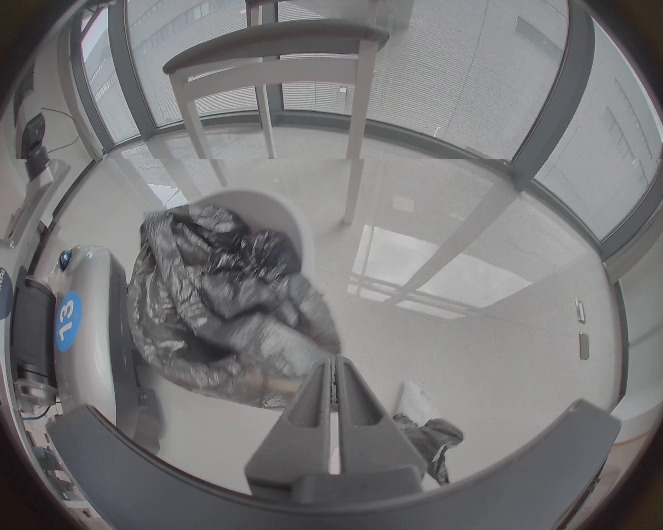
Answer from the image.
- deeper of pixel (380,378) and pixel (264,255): pixel (380,378)
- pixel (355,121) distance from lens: 10.5 inches
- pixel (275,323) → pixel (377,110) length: 45.0 inches
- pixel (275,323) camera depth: 5.1 inches
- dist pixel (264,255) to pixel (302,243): 2.4 inches
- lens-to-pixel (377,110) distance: 30.6 inches
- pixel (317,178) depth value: 22.8 inches
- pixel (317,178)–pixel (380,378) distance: 23.8 inches
